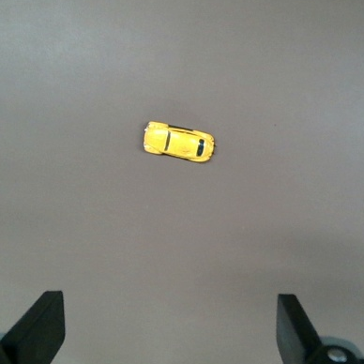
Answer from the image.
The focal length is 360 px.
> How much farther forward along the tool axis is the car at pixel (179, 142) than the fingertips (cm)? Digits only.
38.0
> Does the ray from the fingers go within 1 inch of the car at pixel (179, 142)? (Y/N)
N
